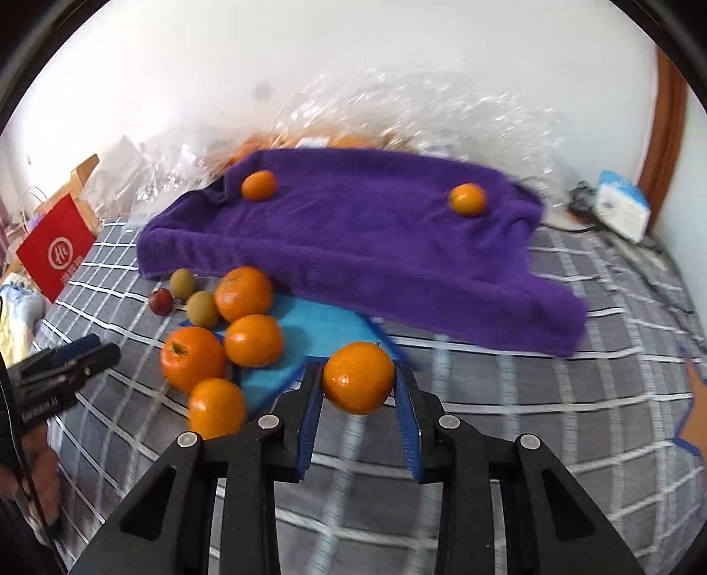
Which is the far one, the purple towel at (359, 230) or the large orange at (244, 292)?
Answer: Given the purple towel at (359, 230) and the large orange at (244, 292), the farther one from the lens is the purple towel.
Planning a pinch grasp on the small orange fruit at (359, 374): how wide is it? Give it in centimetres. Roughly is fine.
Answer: The width of the small orange fruit at (359, 374) is 3 cm.
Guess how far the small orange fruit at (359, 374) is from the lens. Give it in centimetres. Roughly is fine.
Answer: The small orange fruit at (359, 374) has a depth from the camera of 10 cm.
